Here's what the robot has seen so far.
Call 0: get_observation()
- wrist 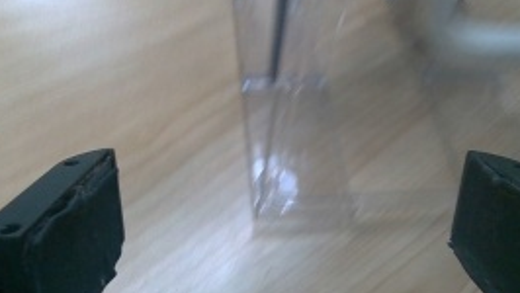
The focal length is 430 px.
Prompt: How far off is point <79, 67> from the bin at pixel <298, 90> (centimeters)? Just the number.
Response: 11.2

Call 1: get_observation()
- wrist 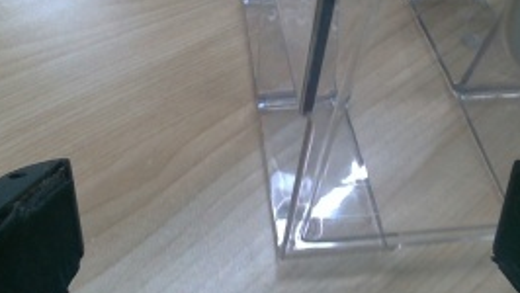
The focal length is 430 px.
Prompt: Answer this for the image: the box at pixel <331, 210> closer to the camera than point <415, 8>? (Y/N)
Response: Y

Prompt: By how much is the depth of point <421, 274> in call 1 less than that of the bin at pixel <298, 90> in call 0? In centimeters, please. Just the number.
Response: 6.8

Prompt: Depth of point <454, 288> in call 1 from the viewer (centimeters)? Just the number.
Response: 15.0

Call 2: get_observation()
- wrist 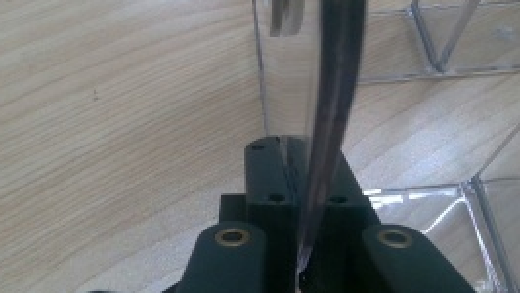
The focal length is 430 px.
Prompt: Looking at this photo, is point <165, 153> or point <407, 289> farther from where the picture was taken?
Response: point <165, 153>

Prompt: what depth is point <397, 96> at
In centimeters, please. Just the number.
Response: 19.4

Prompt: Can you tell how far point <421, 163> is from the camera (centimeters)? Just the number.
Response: 17.6

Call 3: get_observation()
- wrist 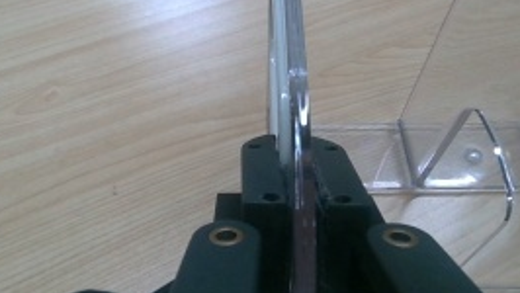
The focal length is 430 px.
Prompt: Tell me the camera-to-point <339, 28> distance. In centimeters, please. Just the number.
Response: 31.4

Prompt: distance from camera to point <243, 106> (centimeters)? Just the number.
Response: 26.9

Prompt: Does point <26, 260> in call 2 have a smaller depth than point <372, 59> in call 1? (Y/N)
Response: Y

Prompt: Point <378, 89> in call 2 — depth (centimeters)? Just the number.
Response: 19.6

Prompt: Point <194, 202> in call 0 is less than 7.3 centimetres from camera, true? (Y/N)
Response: N

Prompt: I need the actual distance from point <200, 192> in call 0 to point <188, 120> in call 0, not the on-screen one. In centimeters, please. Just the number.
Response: 4.0

